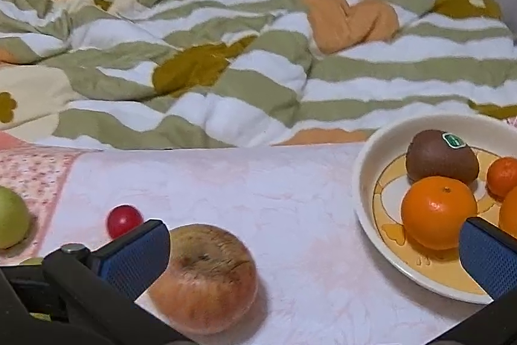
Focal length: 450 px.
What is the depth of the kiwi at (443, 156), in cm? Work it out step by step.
Actual span ≈ 6.1 cm
Edge pixels: (405, 155), (477, 158)
Span in the image = √((477 - 405)² + (158 - 155)²) = 72 px
Distance from the camera = focal length × actual span / span in the image = 450 × 6.1 / 72 = 38.1 cm
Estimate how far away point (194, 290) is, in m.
0.238
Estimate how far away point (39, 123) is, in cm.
68.1
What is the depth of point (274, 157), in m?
0.408
